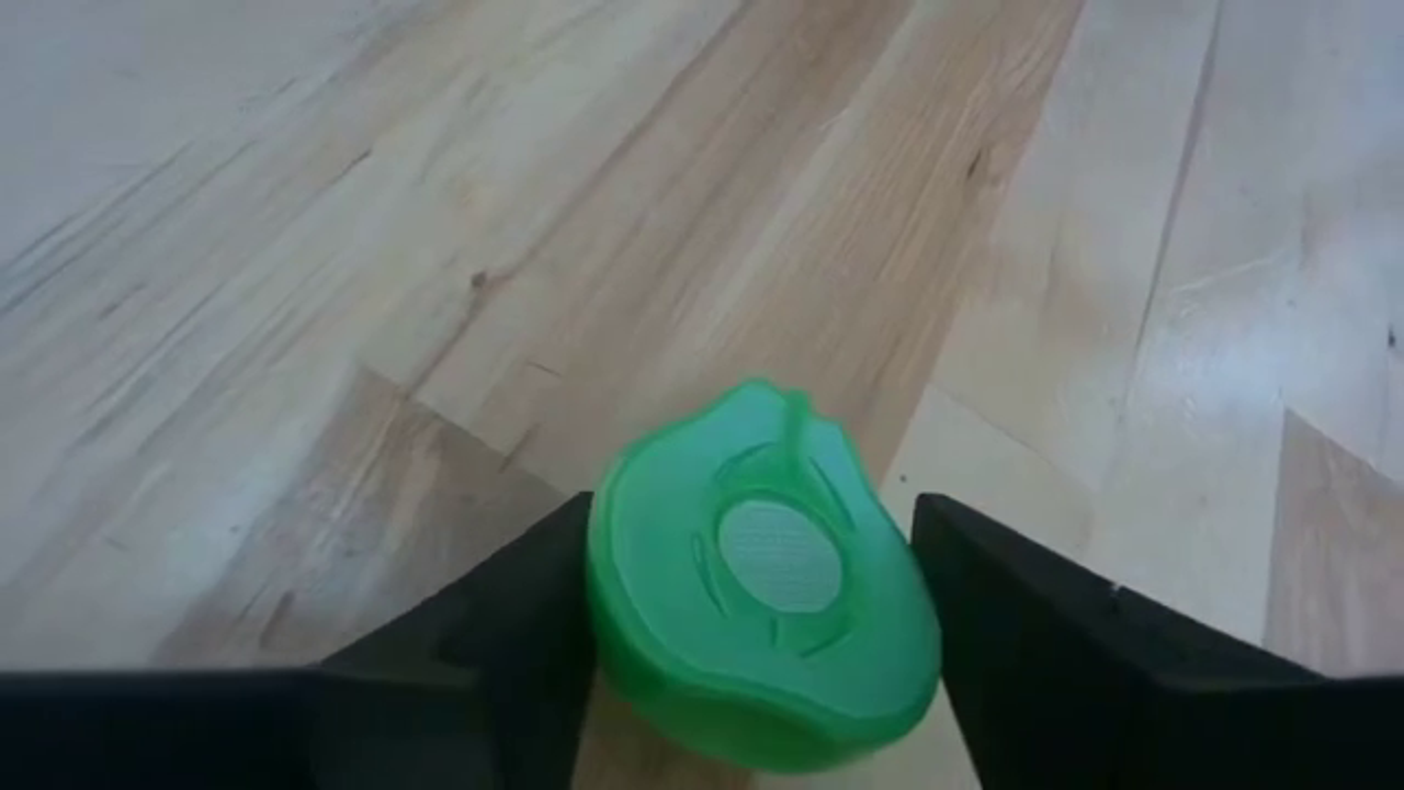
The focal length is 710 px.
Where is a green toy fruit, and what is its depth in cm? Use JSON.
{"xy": [755, 582], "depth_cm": 8.4}
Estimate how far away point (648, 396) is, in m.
0.118
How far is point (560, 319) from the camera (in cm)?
11.8
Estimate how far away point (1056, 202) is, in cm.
16.3
